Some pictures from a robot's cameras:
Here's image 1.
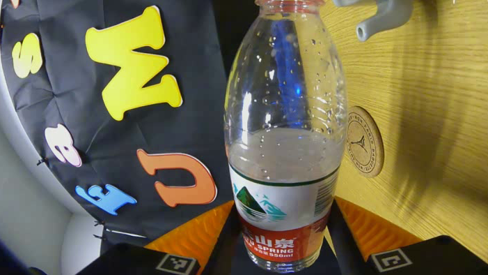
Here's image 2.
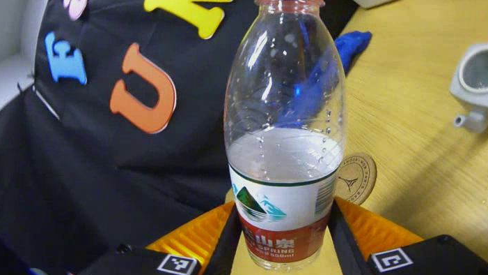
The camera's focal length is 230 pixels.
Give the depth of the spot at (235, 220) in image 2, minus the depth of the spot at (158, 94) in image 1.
-514mm

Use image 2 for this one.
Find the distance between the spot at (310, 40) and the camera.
About 81mm

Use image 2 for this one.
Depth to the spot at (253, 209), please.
About 110mm

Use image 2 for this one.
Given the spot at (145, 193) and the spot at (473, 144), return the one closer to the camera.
The spot at (473, 144)

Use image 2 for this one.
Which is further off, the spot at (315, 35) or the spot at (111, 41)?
The spot at (111, 41)

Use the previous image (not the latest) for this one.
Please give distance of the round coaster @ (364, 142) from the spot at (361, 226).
About 199mm

